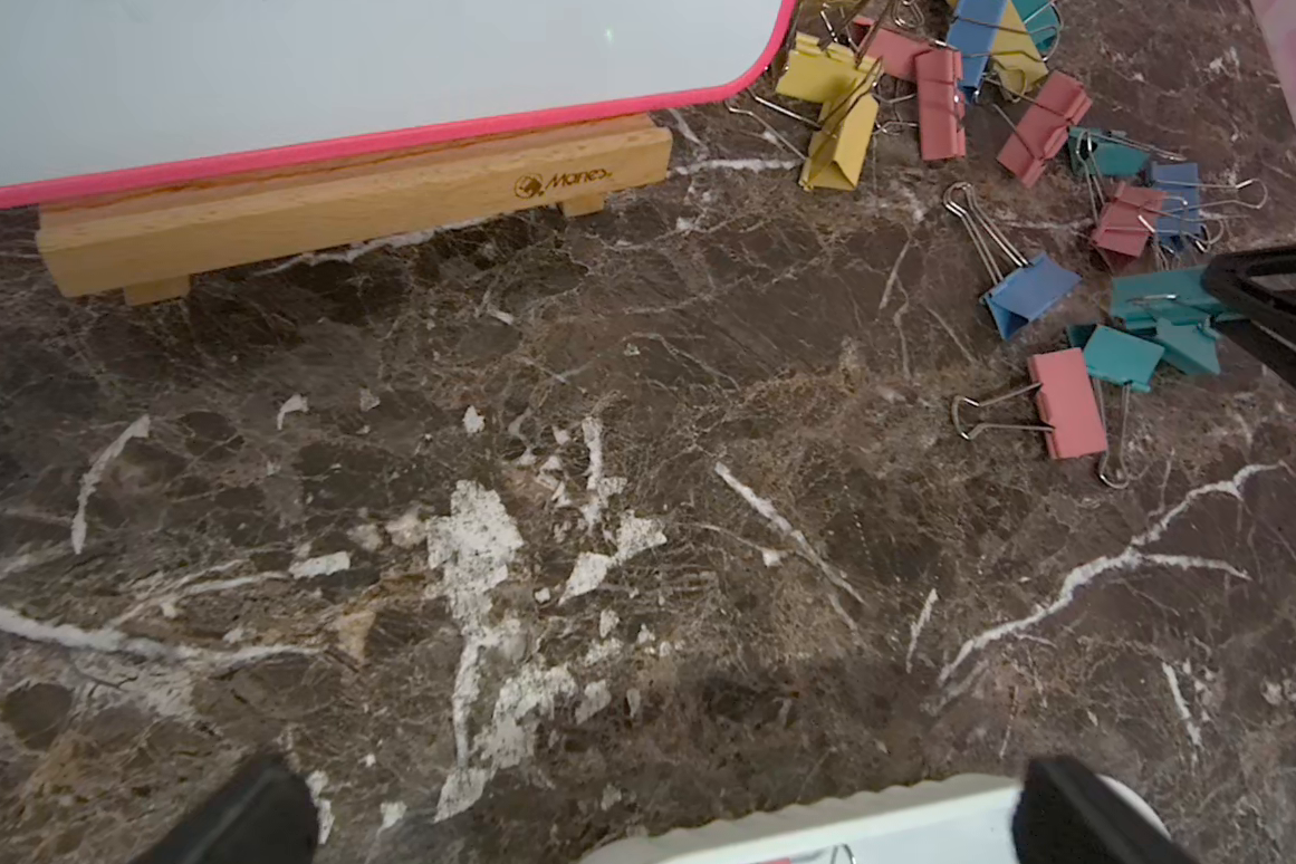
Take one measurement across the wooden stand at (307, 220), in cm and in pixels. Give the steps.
Real span ≈ 18.5 cm
Edge pixels: (45, 261), (666, 166)
Span in pixels = sqrt((666 - 45)^2 + (261 - 166)^2) = 628 px
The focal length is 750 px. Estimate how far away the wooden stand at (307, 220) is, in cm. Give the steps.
Distance = focal length * real span / span in pixels = 750 * 18.5 / 628 = 22.1 cm
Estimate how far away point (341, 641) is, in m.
0.24
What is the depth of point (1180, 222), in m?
0.45
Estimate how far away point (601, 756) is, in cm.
26.6
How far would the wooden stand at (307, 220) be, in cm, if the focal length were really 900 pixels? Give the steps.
Distance = focal length * real span / span in pixels = 900 * 18.5 / 628 = 26.5 cm
